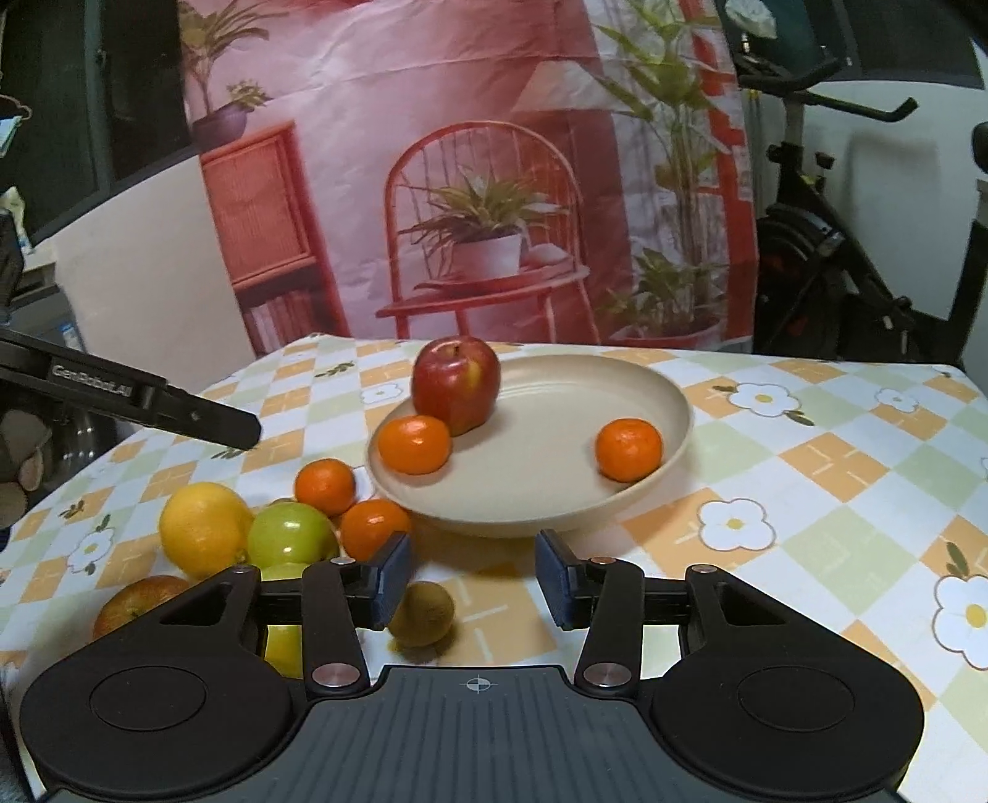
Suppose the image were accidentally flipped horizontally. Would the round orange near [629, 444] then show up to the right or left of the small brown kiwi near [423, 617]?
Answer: left
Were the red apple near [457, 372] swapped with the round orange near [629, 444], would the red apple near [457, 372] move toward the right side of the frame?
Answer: yes
